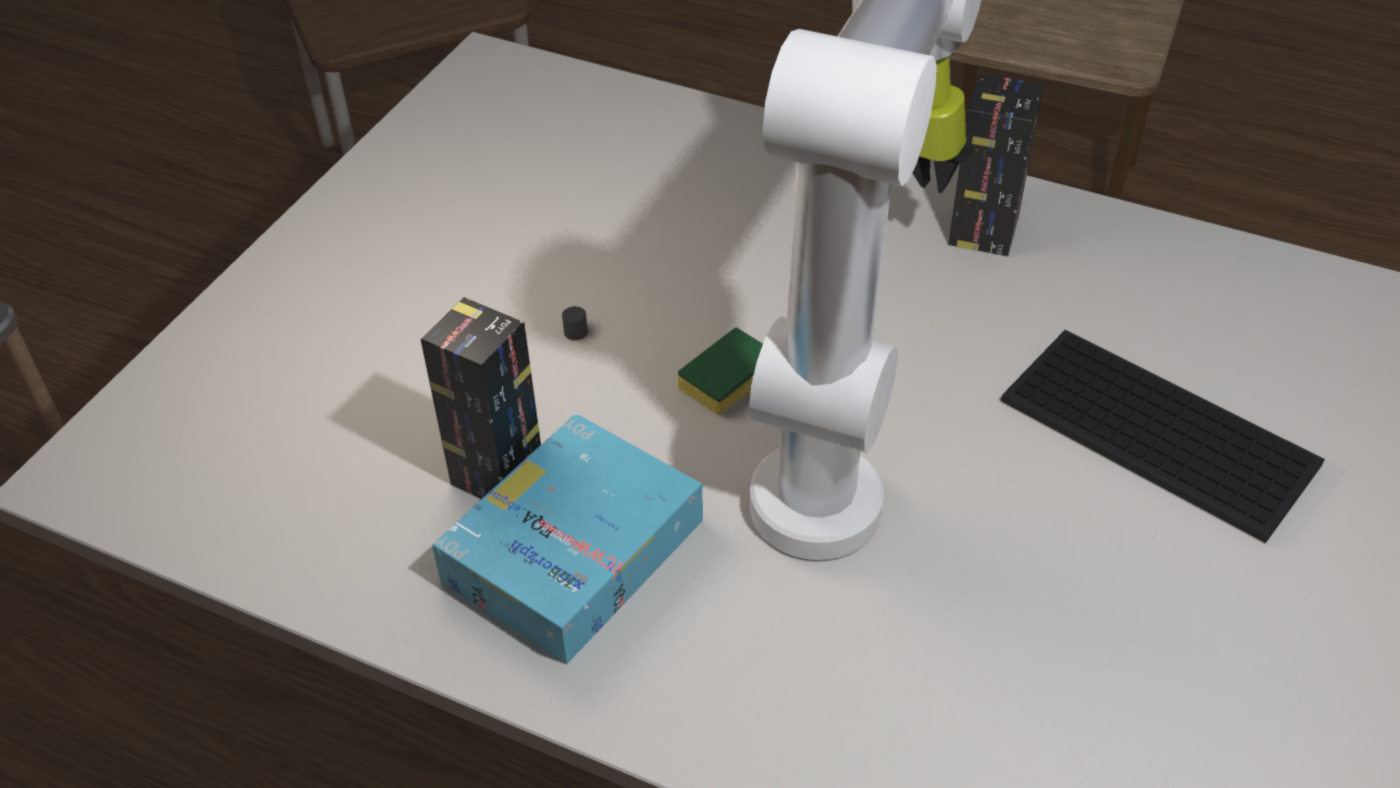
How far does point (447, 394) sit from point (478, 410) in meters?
0.036

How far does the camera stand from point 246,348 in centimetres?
163.5

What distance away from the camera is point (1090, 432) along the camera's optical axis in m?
1.511

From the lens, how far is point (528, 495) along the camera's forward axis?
1.406 meters

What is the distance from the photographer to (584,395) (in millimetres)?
1577

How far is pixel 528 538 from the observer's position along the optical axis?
53.92 inches

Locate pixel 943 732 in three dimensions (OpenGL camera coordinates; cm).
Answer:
(21.4, -29.8, -128.7)

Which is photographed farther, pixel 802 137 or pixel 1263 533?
pixel 1263 533

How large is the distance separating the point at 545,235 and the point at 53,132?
2.142 metres

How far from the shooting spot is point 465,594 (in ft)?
4.556

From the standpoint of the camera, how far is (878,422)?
52.72 inches

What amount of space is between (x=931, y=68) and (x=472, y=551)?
0.605m

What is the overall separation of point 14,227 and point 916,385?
235.9 cm

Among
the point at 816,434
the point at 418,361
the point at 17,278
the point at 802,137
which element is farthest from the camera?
the point at 17,278

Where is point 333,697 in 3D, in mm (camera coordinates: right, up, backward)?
(-585, -484, -2334)

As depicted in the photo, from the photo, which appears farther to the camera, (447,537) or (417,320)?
(417,320)

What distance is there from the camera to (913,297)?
167.9cm

